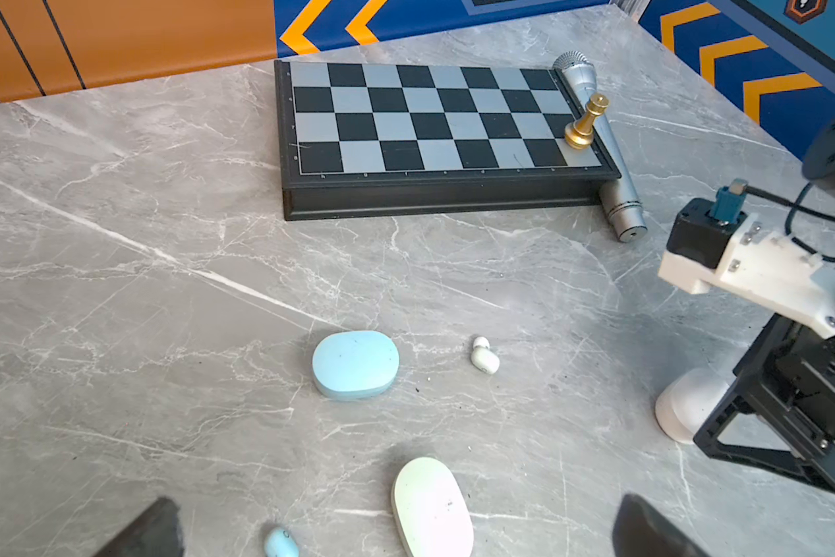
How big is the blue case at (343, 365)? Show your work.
Real size ≈ 5.9 cm
Opposite edges: (311, 368), (399, 362)
Size in the image = sqrt((399 - 311)^2 + (368 - 362)^2) = 88 px
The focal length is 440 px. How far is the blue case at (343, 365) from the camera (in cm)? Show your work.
Depth = focal length * real size / size in the image = 440 * 5.9 / 88 = 29.5 cm
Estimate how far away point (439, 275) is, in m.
0.38
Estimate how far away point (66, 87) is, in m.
0.45
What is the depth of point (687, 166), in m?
0.51
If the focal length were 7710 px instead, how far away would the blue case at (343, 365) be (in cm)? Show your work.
Depth = focal length * real size / size in the image = 7710 * 5.9 / 88 = 516.9 cm
